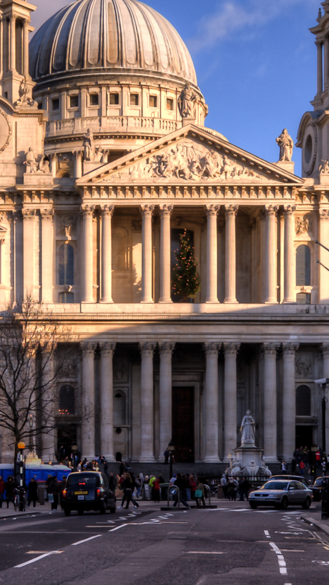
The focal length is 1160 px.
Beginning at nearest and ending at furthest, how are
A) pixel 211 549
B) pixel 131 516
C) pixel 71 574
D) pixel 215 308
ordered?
pixel 71 574 < pixel 211 549 < pixel 131 516 < pixel 215 308

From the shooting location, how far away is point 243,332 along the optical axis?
78.0m

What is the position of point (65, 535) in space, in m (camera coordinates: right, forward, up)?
(-2.29, 26.90, -5.62)

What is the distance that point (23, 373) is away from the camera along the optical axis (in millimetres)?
72327

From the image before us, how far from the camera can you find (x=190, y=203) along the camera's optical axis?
7927 cm

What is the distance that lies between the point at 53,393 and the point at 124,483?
27993 millimetres

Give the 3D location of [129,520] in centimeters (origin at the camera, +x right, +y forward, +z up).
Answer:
(-108, 3570, -701)

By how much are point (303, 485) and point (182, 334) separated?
28.0 meters

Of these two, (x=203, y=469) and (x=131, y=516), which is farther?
(x=203, y=469)

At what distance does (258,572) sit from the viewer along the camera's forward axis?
1831 centimetres

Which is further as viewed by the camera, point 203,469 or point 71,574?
point 203,469

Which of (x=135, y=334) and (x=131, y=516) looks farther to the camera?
(x=135, y=334)

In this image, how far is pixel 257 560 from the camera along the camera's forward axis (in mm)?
20853

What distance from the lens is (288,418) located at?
7694 centimetres

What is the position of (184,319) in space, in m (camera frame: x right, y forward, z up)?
(1.37, 77.67, -1.79)

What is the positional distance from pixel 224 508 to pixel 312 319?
29.5 meters

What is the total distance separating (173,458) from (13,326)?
45.7 ft

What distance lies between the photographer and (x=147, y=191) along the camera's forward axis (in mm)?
79387

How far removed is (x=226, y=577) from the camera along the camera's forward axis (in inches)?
691

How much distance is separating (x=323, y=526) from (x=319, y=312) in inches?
1849

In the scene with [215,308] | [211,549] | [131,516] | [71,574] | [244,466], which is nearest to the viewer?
[71,574]

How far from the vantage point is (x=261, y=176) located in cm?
7938

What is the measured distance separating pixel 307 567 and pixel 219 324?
192ft
